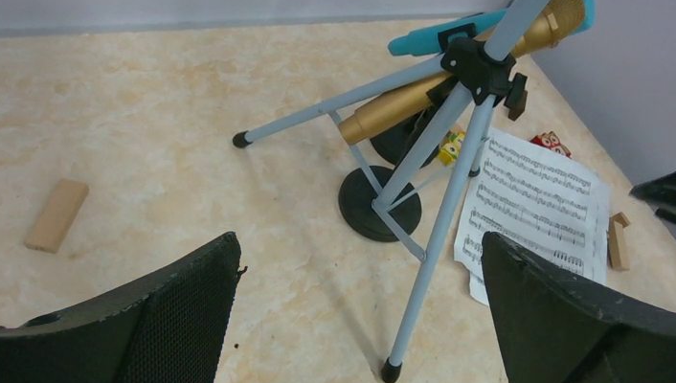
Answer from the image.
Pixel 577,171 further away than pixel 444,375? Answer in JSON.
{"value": true}
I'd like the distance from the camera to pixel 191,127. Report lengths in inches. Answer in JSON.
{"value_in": 21.1}
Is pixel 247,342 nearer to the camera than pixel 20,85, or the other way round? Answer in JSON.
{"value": "pixel 247,342"}
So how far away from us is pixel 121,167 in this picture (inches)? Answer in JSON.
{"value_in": 19.0}
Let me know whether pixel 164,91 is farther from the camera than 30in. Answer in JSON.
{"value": false}
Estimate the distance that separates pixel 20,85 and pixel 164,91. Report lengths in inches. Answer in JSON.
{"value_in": 6.0}
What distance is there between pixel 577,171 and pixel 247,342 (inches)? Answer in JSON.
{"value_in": 23.7}
